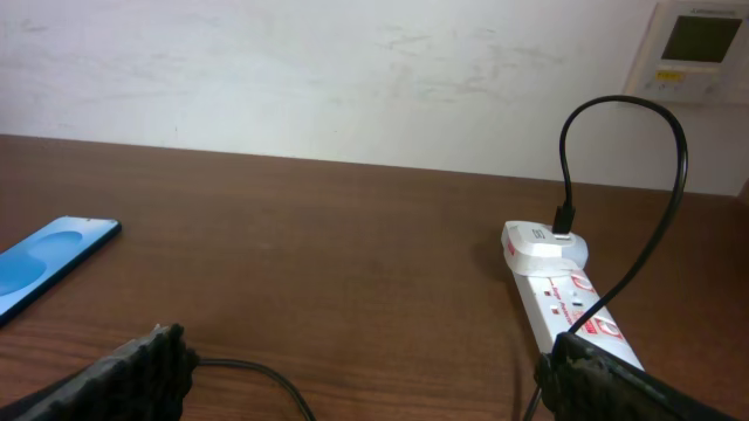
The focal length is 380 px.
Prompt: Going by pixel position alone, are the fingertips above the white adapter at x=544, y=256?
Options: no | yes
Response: no

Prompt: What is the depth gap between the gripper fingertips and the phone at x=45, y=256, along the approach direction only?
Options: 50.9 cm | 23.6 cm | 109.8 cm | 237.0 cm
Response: 23.6 cm

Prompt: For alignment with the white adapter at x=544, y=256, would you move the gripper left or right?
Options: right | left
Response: right

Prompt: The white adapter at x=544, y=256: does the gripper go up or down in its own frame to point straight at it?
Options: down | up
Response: down

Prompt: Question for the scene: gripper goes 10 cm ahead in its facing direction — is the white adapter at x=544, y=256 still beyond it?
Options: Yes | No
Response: Yes

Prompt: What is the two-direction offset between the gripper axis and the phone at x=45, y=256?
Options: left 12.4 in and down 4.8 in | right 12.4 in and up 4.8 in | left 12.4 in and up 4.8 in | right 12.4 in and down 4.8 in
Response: left 12.4 in and down 4.8 in

